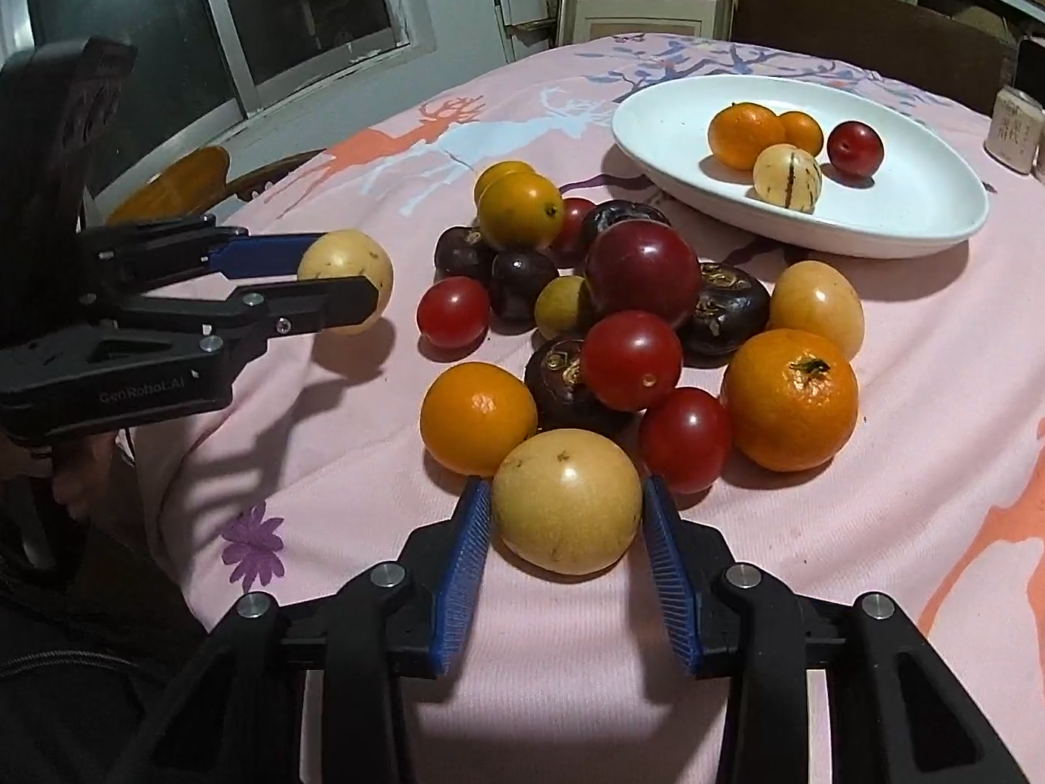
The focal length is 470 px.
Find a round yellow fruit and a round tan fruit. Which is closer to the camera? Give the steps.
Round yellow fruit: at (566, 488), depth ≈ 10.8 cm
Round tan fruit: at (813, 298), depth ≈ 14.7 cm
Compare the depths: 10.8 < 14.7
Answer: round yellow fruit
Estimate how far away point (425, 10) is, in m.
1.07
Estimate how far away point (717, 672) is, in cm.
6.2
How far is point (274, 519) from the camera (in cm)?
13.0
